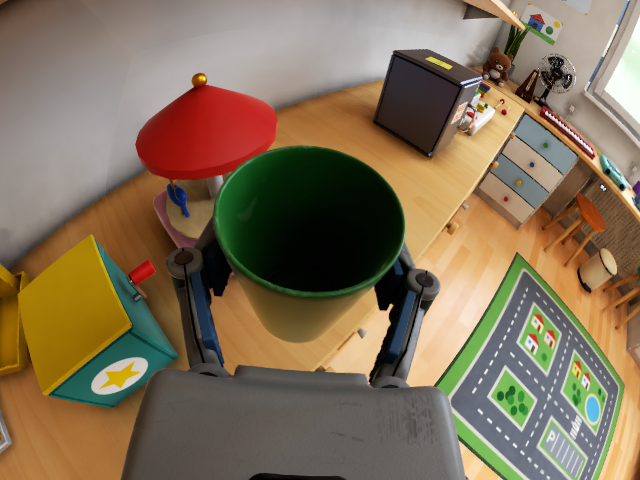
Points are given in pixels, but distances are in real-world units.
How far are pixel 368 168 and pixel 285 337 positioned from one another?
103 mm

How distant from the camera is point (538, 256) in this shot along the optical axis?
4.714ft

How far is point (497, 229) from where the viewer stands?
1510mm

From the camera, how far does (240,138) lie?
0.21 metres

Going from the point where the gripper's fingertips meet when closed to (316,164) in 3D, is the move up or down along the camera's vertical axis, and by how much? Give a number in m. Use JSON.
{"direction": "up", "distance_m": 0.035}

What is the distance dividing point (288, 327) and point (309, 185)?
0.07 metres

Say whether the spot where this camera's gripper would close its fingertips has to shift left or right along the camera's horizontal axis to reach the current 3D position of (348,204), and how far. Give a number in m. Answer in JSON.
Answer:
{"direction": "right", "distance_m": 0.021}

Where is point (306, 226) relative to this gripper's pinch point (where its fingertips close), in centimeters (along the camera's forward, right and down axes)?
(2.8, -0.1, -0.7)

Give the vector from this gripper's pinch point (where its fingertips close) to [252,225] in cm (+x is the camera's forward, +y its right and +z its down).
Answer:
(0.3, -2.8, -0.6)

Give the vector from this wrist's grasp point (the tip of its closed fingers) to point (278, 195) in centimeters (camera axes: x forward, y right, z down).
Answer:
(0.3, -1.5, -2.2)

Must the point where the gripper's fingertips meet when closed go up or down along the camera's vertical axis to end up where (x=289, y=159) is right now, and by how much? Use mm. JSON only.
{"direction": "up", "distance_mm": 36}

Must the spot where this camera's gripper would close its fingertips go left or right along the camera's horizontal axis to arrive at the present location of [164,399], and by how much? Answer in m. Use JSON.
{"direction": "left", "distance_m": 0.025}

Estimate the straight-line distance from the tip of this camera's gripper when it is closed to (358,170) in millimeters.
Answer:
41

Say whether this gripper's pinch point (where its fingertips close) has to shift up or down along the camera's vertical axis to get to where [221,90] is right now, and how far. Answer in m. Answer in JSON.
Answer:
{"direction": "up", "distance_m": 0.132}

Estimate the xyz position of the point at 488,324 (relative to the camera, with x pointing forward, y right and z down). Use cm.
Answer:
(112.1, 81.7, 41.0)

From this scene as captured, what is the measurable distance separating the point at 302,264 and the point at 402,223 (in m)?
0.10

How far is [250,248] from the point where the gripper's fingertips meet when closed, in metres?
0.03

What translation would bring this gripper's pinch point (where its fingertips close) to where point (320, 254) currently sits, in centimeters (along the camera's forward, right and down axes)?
(4.5, 0.7, 1.1)

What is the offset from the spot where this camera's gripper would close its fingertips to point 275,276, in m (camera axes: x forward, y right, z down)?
(0.053, -0.024, 0.027)

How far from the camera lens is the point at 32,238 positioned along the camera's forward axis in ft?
0.91
